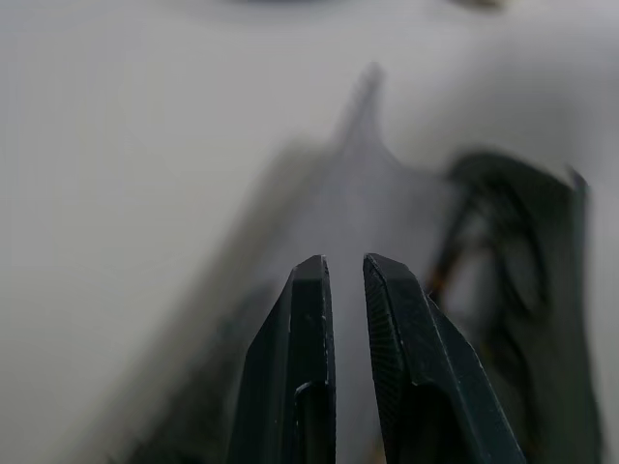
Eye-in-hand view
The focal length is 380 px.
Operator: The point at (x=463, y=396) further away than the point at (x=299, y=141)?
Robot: No.
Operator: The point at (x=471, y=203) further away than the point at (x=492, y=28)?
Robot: No.
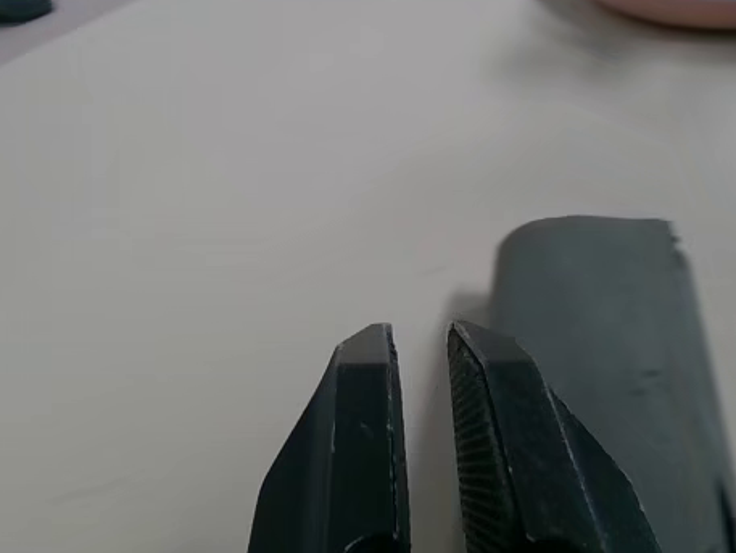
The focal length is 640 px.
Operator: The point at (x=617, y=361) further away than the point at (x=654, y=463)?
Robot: Yes.
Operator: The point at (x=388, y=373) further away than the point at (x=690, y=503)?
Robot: No.
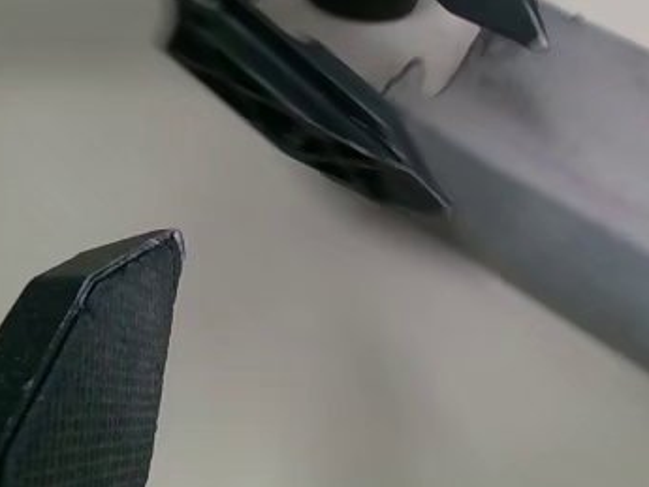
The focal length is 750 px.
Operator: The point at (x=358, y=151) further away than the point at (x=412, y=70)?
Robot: No.
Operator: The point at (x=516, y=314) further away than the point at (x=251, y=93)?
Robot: Yes.
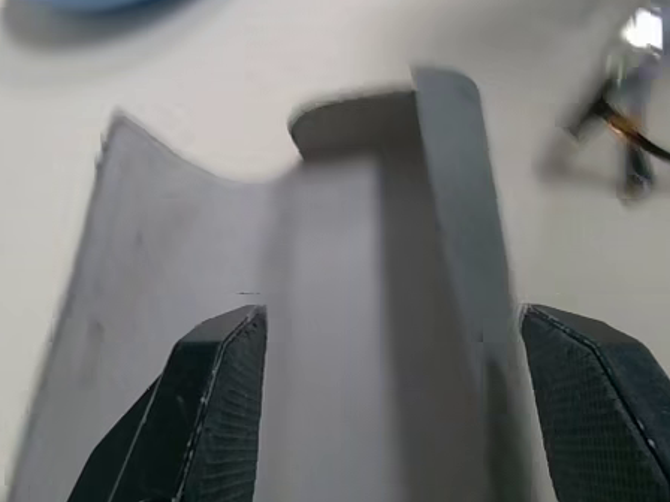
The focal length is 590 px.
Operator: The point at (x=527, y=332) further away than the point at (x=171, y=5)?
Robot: No.
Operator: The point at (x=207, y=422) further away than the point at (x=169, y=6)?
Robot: No.
